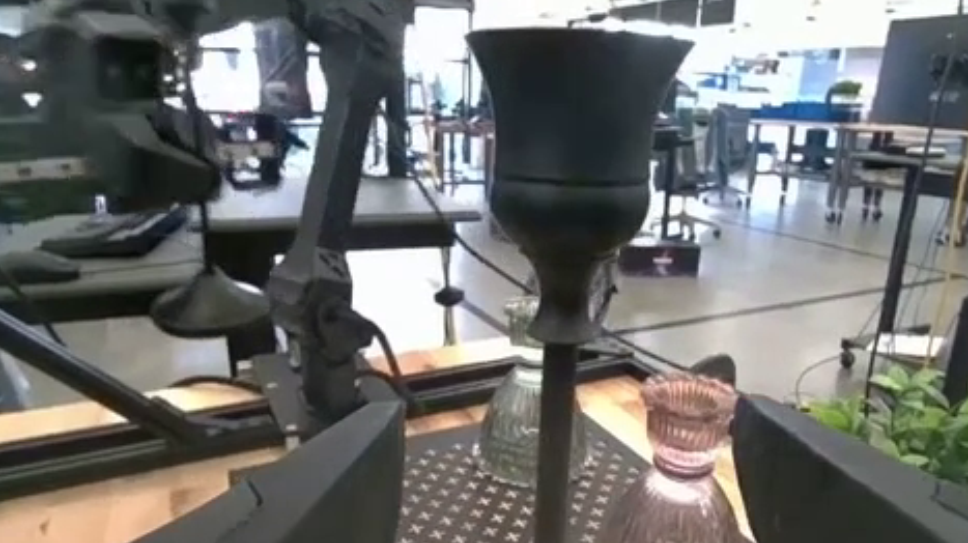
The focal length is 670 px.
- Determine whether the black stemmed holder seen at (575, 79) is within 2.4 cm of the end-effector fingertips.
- no
